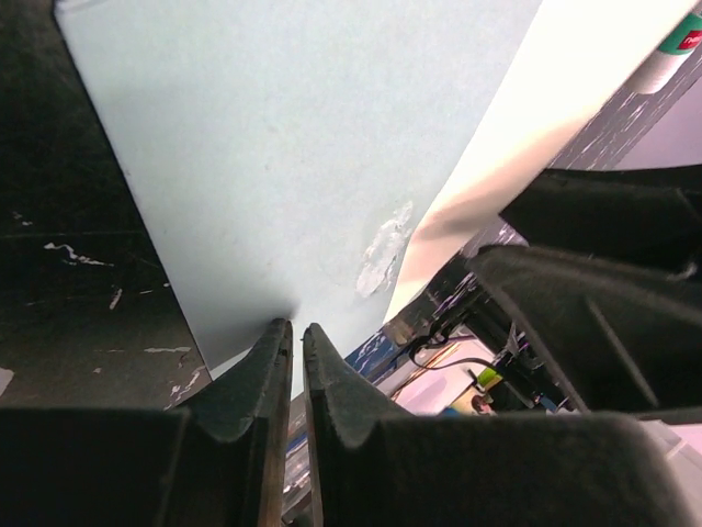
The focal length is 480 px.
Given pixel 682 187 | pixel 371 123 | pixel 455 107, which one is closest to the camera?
pixel 371 123

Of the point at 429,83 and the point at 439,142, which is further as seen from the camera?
the point at 439,142

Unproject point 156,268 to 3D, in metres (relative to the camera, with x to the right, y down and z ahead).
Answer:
(-0.034, 0.001, 0.080)

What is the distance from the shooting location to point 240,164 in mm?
75

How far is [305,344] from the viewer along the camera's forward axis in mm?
128

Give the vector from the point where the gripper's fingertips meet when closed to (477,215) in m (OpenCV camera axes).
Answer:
(0.069, -0.039, 0.053)

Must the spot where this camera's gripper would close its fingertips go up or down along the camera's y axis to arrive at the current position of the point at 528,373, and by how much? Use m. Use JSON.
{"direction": "down", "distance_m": 0.100}

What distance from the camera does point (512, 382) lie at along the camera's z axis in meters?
0.548

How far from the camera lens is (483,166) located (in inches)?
6.32

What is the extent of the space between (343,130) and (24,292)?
0.059 meters

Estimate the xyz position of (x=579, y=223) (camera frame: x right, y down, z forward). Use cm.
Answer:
(8.7, -1.5, 19.2)

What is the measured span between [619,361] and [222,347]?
13.8 cm

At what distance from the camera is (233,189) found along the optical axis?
7.9 cm

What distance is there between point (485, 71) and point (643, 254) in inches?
4.89

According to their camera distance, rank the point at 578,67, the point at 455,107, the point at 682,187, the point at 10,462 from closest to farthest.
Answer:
the point at 10,462 < the point at 455,107 < the point at 578,67 < the point at 682,187

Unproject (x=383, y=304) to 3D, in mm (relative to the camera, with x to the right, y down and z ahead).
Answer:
(14, 19, 221)

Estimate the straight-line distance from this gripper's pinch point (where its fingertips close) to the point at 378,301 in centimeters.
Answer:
6.8

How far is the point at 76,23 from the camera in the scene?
0.043m

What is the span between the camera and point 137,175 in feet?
0.202

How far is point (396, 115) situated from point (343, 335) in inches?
5.15

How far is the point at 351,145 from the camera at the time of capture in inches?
3.73

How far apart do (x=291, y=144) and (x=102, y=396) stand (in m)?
0.069

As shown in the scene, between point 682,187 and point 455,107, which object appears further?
point 682,187

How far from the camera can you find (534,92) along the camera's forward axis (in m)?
0.142

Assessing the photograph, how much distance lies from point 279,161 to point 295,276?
48 millimetres

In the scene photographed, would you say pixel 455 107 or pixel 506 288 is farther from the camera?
pixel 506 288

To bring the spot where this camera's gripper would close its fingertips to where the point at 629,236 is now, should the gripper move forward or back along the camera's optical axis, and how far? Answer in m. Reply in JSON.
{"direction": "forward", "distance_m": 0.042}
